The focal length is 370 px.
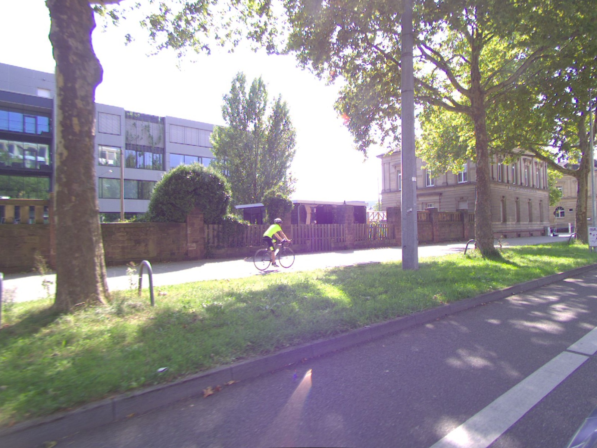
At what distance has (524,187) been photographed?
125 feet

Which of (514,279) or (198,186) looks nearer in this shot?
(514,279)

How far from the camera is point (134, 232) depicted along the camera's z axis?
47.4 feet

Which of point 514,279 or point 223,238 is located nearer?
point 514,279

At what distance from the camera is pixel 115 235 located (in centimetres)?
1402

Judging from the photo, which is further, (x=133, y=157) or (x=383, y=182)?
(x=133, y=157)

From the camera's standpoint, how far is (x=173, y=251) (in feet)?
50.3

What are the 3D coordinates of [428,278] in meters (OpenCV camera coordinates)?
(3.05, 1.22, 8.57)

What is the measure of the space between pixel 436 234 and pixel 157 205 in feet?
65.9

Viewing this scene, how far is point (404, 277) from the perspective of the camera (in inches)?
343

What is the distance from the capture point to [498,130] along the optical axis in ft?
85.9

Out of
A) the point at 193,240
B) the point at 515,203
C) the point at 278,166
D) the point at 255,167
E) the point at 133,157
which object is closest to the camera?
the point at 193,240

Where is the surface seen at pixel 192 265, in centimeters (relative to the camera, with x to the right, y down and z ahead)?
(-373, 141, 1326)

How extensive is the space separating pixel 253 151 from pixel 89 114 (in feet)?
95.3

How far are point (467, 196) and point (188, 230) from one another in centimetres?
2898

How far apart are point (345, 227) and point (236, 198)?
41.8 ft

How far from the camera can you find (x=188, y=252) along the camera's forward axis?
15627 millimetres

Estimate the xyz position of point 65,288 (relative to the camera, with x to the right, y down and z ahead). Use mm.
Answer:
(-3339, 892, 5466)

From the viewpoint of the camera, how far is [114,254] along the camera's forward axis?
1403cm

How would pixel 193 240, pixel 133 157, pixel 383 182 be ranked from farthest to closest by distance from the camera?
pixel 133 157 > pixel 383 182 > pixel 193 240

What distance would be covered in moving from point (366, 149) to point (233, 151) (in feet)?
44.4

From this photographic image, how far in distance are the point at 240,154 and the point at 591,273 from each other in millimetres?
25436

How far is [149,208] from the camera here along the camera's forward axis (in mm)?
15553
